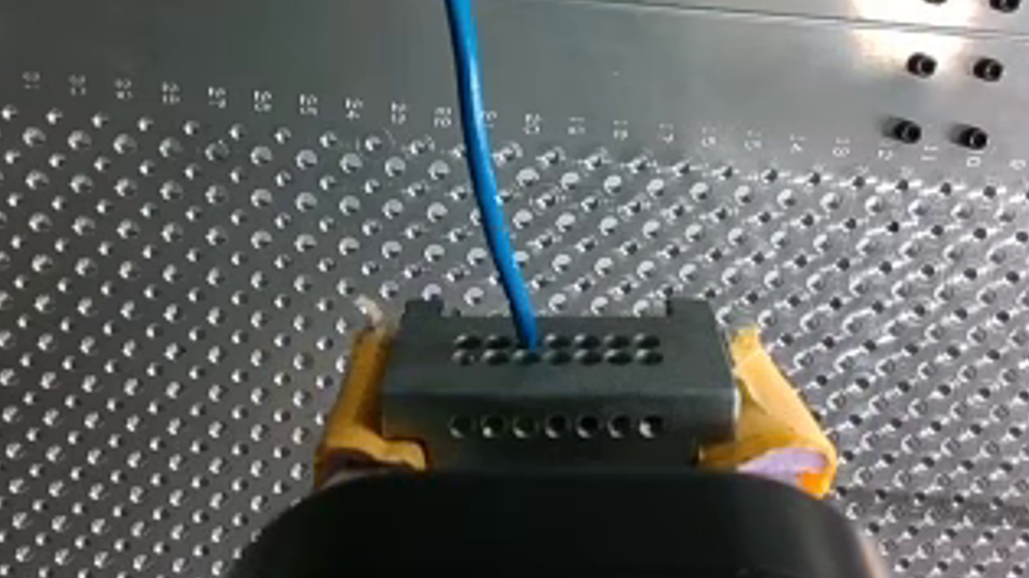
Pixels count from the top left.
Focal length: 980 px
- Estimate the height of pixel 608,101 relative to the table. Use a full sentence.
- Pixel 608,101 is 0.0 centimetres above the table.
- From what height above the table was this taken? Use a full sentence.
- The camera is 43.3 centimetres above the table.
